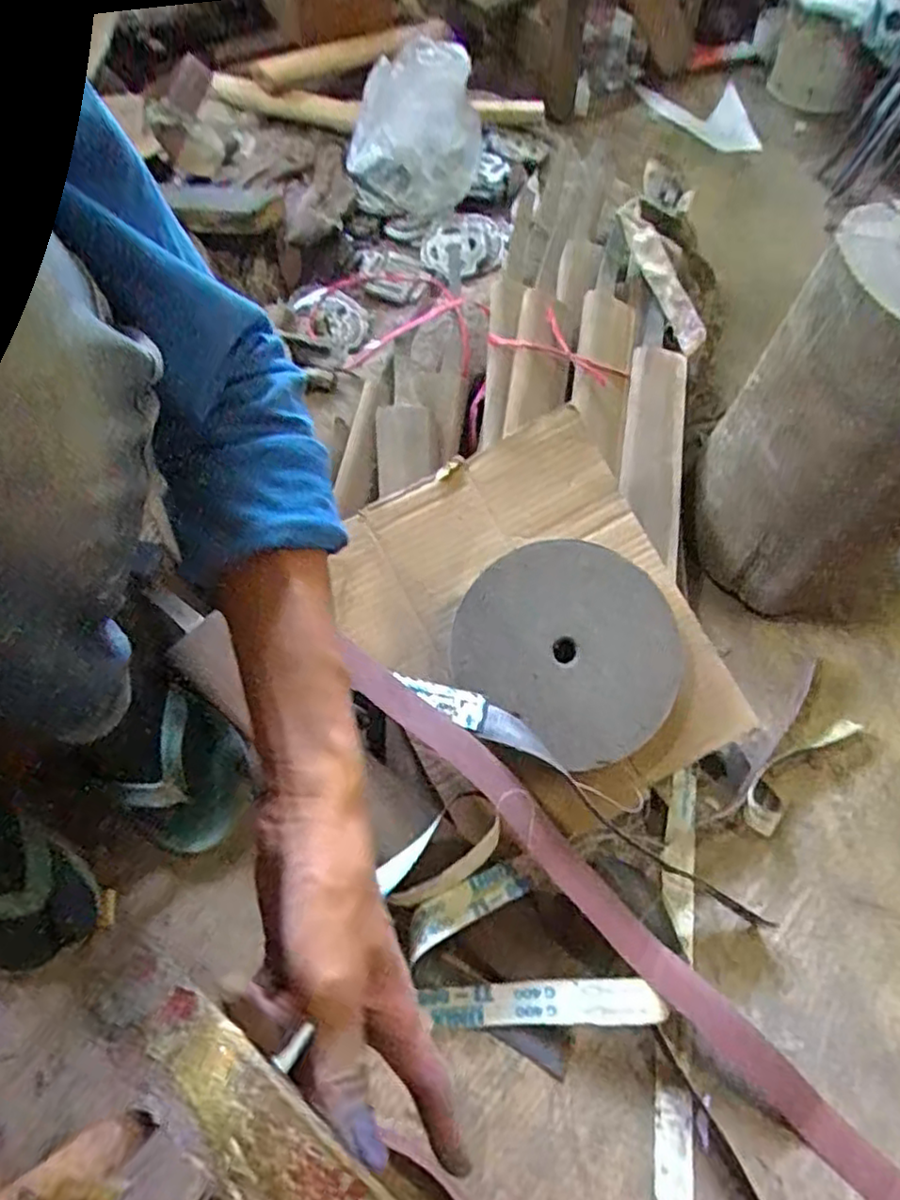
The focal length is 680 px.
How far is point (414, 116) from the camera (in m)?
0.722
